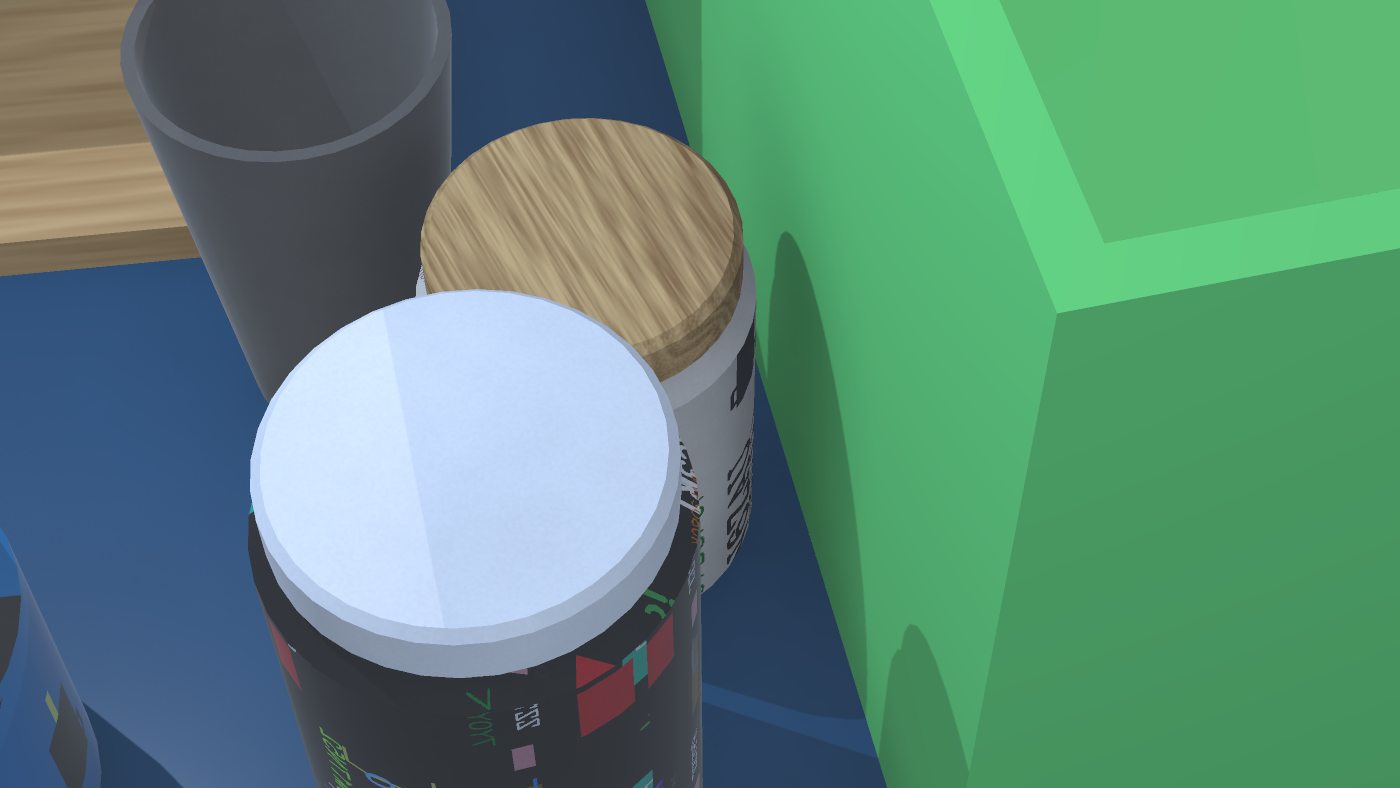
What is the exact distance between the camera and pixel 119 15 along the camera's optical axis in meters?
0.65

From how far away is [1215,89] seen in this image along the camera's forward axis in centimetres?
64.3

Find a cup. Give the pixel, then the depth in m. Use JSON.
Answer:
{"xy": [310, 206], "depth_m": 0.497}

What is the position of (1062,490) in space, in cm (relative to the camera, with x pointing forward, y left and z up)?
(36.2, -5.6, -1.5)

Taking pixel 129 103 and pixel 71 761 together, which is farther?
pixel 129 103

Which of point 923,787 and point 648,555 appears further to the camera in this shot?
point 923,787

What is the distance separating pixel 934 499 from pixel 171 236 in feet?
0.87

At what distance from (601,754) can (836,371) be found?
107 millimetres

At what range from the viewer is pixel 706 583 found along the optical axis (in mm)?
545

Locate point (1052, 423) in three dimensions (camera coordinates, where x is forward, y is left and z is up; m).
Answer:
(0.346, -0.052, -0.004)

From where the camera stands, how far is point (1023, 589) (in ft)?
1.26

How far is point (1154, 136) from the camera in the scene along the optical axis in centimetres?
63.3

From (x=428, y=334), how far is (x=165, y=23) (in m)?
0.14

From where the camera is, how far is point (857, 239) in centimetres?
44.5

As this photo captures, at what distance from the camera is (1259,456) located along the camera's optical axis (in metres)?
0.37

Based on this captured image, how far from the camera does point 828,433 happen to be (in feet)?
1.68

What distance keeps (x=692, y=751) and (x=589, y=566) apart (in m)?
0.09

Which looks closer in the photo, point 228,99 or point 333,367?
point 333,367
